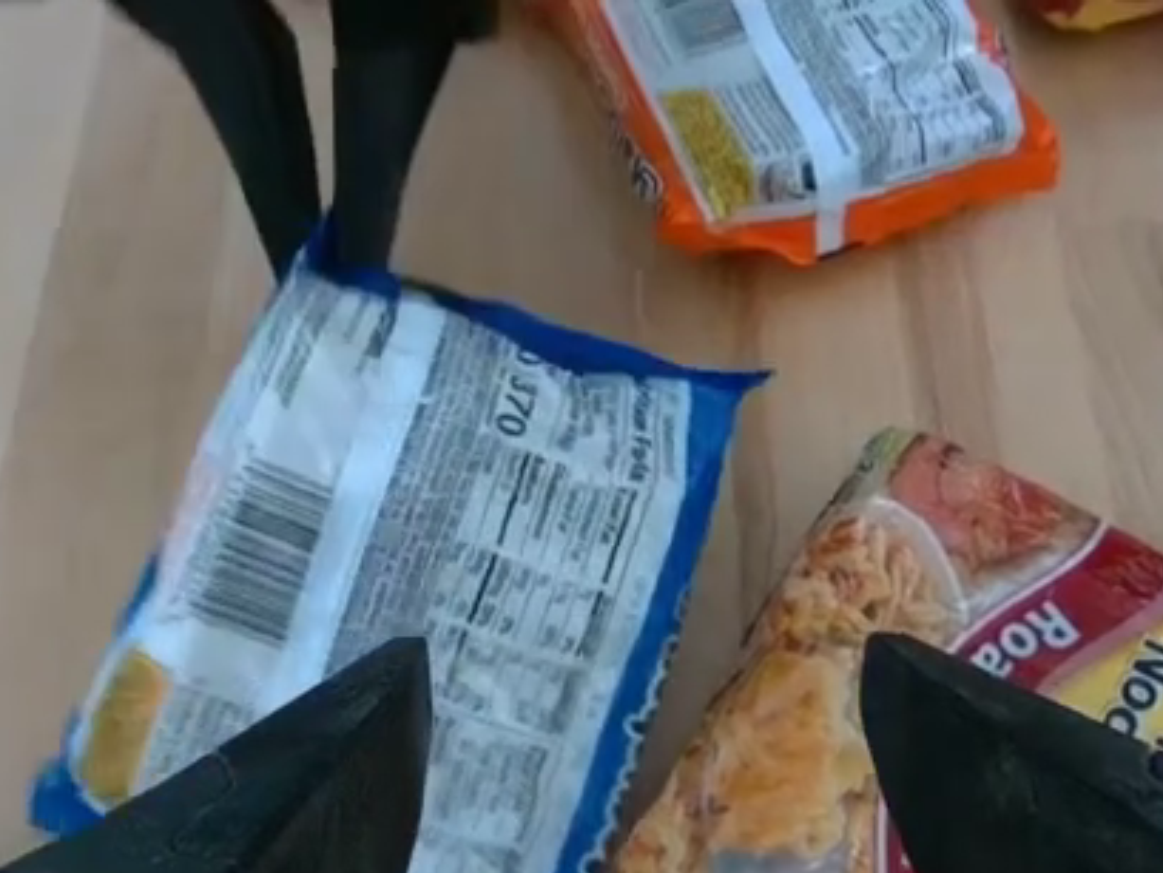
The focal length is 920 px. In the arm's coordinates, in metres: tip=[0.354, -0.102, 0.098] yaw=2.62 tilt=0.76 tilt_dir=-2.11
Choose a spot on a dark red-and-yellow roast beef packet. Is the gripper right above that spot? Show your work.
Dark red-and-yellow roast beef packet: pixel (1039, 632)
Spot straight below the gripper: (616, 773)
Offset right in the image ≈ 0.081 m
Offset up in the image ≈ 0.025 m
Image right, in the arm's axes = (cos(yaw), sin(yaw)) = (cos(2.62), sin(2.62)) = (-0.867, 0.498)
Image up, in the arm's axes = (-sin(yaw), cos(yaw)) = (-0.498, -0.867)
Move = offset right * image right + offset up * image up = 0.081 * (-0.867, 0.498) + 0.025 * (-0.498, -0.867) = (-0.083, 0.019) m
Goal = tip + move = (0.354, -0.102) + (-0.083, 0.019) = (0.271, -0.083) m
Distance to move = sqrt((-0.083)^2 + 0.019^2) = 0.085 m
Lined up (within 0.02 m)? 0.085 >= 0.02, so no
